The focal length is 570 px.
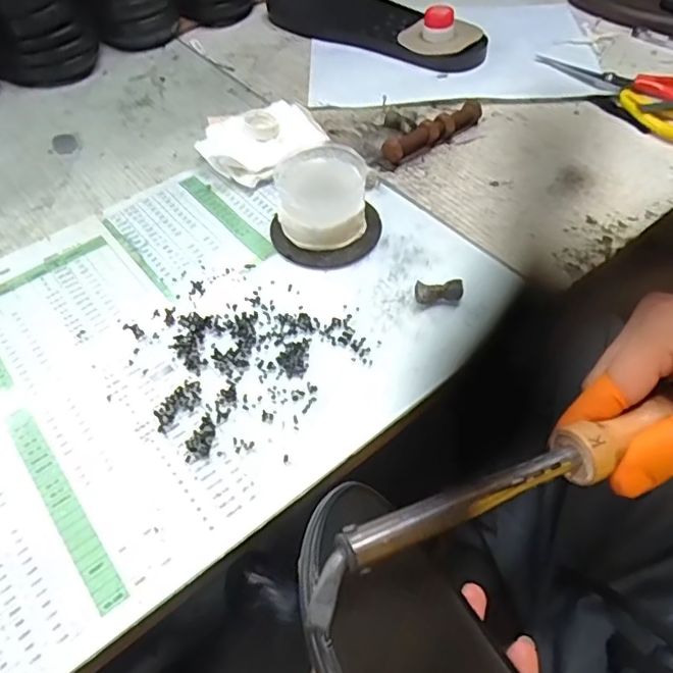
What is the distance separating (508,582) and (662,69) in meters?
0.532

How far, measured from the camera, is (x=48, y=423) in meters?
0.343

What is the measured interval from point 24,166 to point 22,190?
34mm

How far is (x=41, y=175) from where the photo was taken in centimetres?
49.4

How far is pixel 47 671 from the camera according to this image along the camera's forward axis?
26.4cm

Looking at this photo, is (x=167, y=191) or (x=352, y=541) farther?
(x=167, y=191)

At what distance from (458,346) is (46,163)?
39.6cm

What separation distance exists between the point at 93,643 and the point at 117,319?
0.201 metres

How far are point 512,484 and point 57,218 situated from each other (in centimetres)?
40.1

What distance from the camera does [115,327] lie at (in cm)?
38.6

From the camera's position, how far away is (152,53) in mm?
615

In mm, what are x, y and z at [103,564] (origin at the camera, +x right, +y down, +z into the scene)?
(-120, 117, 292)

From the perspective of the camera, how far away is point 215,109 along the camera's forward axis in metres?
0.547

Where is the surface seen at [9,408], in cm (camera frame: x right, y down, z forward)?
(-20.2, 4.4, 35.2)

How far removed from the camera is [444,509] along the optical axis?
250 mm

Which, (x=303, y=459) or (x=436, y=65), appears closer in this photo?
(x=303, y=459)

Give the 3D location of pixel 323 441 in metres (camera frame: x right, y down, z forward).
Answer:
(-0.007, 0.061, 0.330)

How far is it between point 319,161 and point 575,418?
0.254m

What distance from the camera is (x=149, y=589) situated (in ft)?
0.930

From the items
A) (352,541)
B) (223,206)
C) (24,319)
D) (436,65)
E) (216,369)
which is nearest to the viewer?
(352,541)

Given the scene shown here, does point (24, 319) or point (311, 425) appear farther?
point (24, 319)

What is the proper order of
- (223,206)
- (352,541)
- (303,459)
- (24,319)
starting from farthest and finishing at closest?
(223,206), (24,319), (303,459), (352,541)

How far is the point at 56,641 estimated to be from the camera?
0.272 metres
